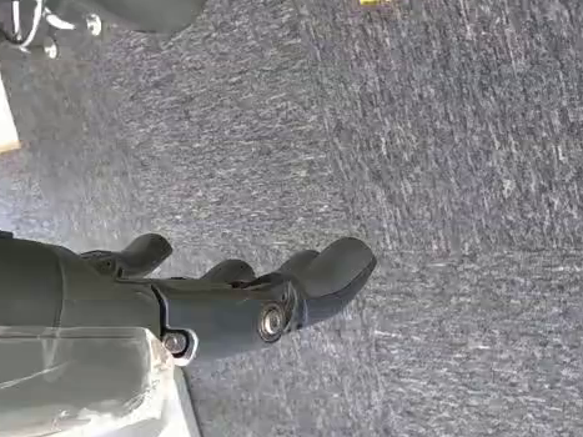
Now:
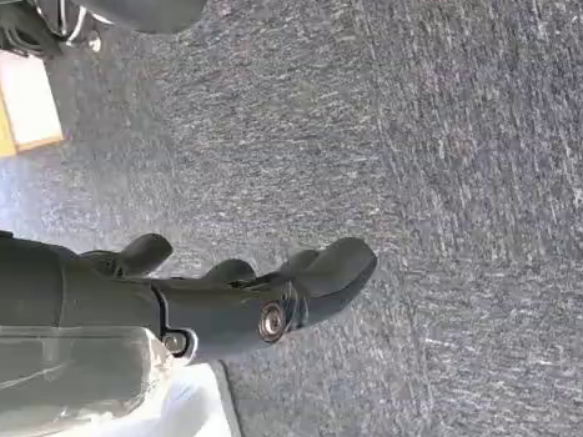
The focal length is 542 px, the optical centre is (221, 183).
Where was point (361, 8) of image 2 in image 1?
[306, 12]
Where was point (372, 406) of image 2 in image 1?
[326, 401]
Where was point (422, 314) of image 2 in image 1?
[371, 306]
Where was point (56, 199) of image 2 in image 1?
[13, 208]
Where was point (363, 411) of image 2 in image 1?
[318, 406]
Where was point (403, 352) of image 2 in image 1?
[354, 345]
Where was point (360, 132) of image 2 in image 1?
[308, 132]
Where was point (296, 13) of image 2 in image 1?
[246, 17]
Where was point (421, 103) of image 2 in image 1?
[363, 102]
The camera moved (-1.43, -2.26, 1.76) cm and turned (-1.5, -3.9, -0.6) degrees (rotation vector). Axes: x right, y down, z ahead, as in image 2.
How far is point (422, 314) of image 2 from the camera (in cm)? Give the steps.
Same point in image 1: (371, 306)
Lens distortion: small
Corrected for the turn = (371, 306) rotated by (1.5, 3.9, 0.6) degrees = (409, 295)
Parallax in y = 295 - 314 = -19 px
Pixels from centre = 295 - 183 = 112 px
Depth = (focal length * move down - pixels from centre * move ahead) / parallax = (542 * (-2.26) - 112 * 1.76) / (-19) = (-1224.92 - 197.12) / (-19) = -1422.04 / (-19) = 74.8 cm
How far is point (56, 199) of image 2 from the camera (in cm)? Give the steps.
Same point in image 1: (13, 208)
Lens distortion: small
Corrected for the turn = (13, 208) rotated by (1.5, 3.9, 0.6) degrees = (54, 191)
Parallax in y = 191 - 199 = -8 px, too small to triangulate
Depth ~ 148.6 cm
